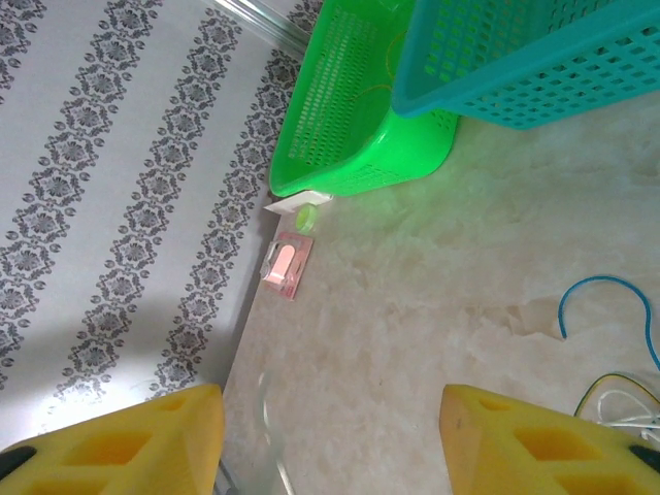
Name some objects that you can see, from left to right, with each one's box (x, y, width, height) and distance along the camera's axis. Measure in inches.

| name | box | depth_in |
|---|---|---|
| white cable | [259, 373, 36, 122] | 22.5 |
| pink plastic package | [261, 232, 53, 68] | 23.9 |
| green plastic basket | [270, 0, 187, 197] | 22.3 |
| green tape roll | [296, 203, 22, 31] | 23.9 |
| teal plastic basket | [392, 0, 268, 129] | 8.2 |

